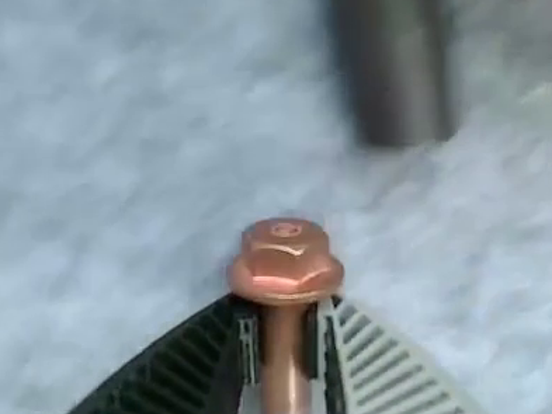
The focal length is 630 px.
The spot at (40,75) is less than 29 cm from camera, true?
Answer:
yes
Determine the distance from the copper bolt located at (285,272) to the spot at (464,413).
Answer:
4.1 cm
Is distance camera to the copper bolt located at (285,272) smaller than 4.7 cm?
Answer:
no
in the picture how much farther away the spot at (163,70) is than the spot at (464,413)
Answer:
2.9 cm
Depth of the spot at (253,374) from the viewer?
Answer:
11.8 cm
